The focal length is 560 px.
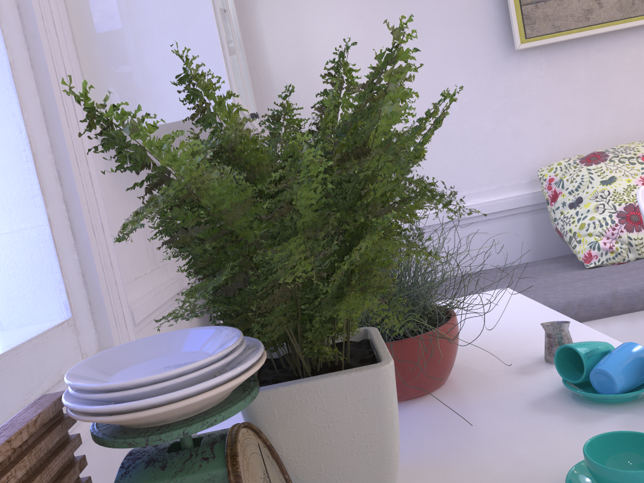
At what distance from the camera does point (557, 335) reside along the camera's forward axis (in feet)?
2.99

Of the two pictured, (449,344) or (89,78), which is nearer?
(449,344)

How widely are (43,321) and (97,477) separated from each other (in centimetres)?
36

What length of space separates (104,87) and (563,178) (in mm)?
1780

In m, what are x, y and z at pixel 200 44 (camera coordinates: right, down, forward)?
(-0.33, -0.53, 1.51)

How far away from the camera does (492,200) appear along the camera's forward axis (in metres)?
2.50

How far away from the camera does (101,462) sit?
46.3 inches

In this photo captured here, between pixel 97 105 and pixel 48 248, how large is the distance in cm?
95

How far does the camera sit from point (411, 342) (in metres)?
0.85

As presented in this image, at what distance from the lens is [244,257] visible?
537mm

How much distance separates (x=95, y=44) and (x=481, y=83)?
164 cm

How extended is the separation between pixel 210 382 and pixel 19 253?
1.03 m

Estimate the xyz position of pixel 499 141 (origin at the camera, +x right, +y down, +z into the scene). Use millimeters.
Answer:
(792, -449, 2495)

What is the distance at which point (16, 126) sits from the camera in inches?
47.8

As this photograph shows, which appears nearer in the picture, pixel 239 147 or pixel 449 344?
pixel 239 147

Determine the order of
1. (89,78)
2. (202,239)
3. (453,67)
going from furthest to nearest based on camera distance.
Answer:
1. (453,67)
2. (89,78)
3. (202,239)

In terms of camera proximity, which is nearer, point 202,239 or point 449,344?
point 202,239

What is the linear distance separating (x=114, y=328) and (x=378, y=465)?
3.28ft

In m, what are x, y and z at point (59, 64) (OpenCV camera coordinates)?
(-0.64, -0.43, 1.36)

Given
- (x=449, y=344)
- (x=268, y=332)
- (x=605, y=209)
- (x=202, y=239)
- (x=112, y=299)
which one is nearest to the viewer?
(x=202, y=239)

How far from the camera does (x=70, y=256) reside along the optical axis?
1.31m

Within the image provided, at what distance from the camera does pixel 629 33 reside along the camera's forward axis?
8.09 feet

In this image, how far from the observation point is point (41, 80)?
1.31 m
